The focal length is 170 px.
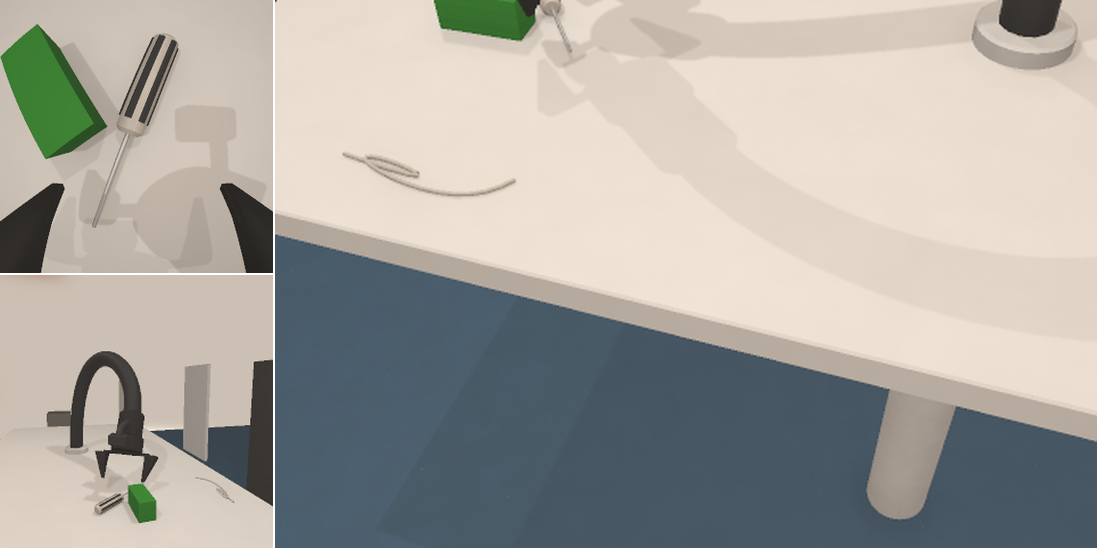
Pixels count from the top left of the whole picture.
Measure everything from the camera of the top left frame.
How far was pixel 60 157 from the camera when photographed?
0.130 m

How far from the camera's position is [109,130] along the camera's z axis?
0.129 meters

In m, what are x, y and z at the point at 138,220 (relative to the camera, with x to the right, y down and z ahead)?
(0.002, 0.069, 0.130)

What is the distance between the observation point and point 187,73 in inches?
5.03

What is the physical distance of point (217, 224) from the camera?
0.129 meters

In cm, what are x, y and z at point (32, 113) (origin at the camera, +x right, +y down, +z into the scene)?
(-6.1, -1.4, 8.8)

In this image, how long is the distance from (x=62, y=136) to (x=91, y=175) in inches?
2.03

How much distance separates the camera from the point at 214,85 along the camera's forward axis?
128 millimetres

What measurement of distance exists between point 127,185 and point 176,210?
0.046 m

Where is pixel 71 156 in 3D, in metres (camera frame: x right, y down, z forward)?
(-0.052, 0.015, 0.130)

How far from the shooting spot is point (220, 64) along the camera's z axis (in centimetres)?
12.7

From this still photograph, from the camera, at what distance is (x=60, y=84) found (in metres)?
0.088

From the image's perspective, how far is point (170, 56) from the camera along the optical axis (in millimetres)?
109

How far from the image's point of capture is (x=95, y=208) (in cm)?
13.0
